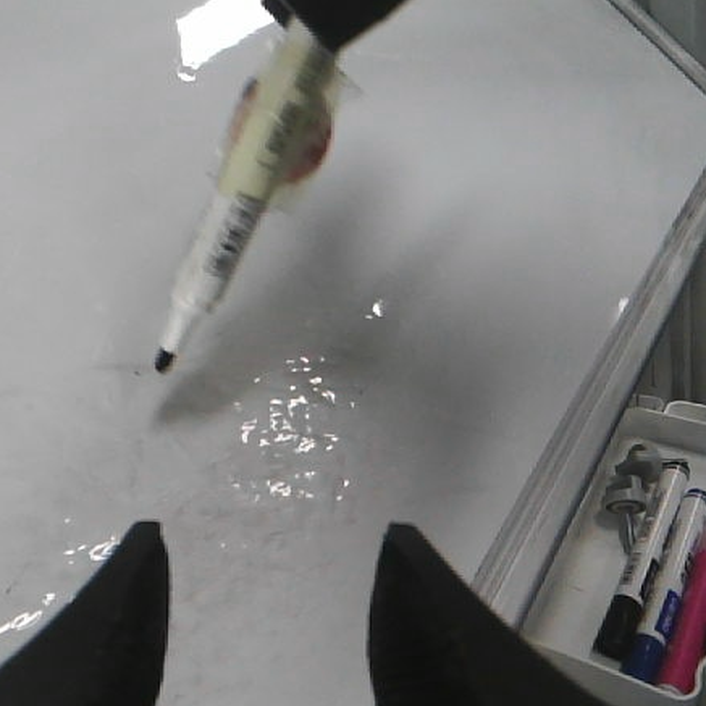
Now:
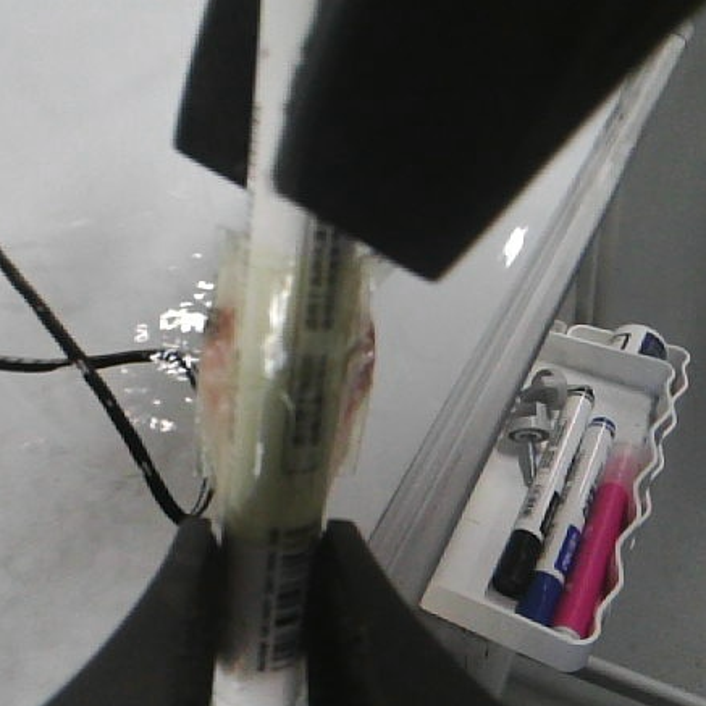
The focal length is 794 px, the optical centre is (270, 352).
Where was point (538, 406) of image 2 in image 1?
[633, 479]
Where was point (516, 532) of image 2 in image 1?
[617, 597]
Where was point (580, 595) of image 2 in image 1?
[681, 655]
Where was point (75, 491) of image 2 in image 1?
[239, 543]
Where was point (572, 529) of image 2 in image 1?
[671, 593]
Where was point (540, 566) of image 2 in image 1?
[641, 628]
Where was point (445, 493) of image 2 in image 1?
[534, 550]
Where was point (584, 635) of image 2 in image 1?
[686, 691]
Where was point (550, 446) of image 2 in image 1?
[647, 517]
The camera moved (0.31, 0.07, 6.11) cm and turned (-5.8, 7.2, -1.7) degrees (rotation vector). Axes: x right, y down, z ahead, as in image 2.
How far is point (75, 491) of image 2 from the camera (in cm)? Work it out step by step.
Match in image 1: (239, 543)
Lens distortion: small
With the camera's turn undone = (239, 543) rotated by (5.8, -7.2, 1.7) degrees = (135, 459)
Shift in x = 135 − 75 = 60 px
Pixels from centre = 135 − 270 = -135 px
Depth = (focal length × move right − pixels from centre × move ahead) ÷ shift = (794 × 0.31 − (-135) × 6.11) ÷ 60 = (246.14 − (-824.85)) ÷ 60 = 1070.99 ÷ 60 = 17.8 cm
